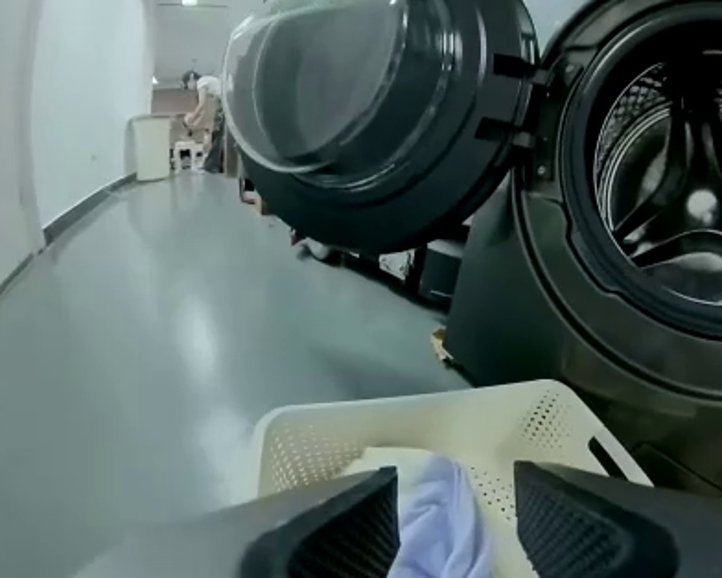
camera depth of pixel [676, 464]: 15.4 cm.
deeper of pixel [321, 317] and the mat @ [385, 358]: Not visible.
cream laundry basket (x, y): [411, 416]
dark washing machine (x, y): [558, 330]
